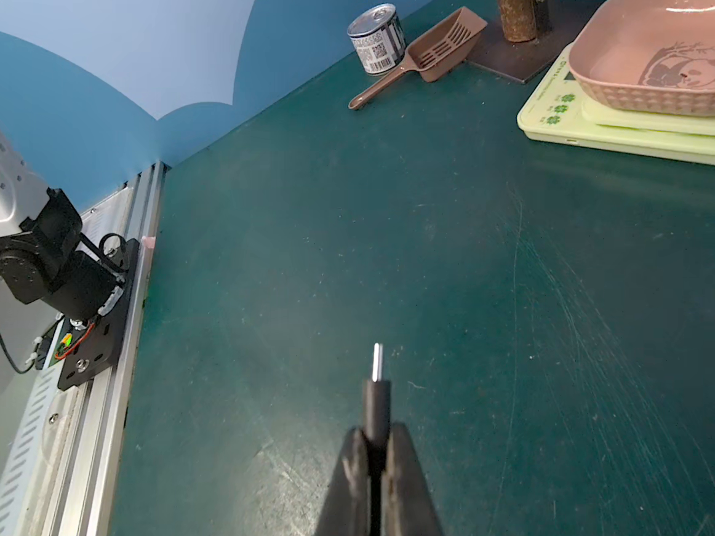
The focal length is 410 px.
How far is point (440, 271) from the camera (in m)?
0.344
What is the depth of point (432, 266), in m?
0.350
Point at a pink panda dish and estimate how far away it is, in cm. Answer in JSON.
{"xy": [705, 34], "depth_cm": 33.0}
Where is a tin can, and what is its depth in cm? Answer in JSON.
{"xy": [378, 39], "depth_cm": 58.3}
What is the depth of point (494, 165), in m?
0.398
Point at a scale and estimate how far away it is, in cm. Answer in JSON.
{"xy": [659, 140], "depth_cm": 30.4}
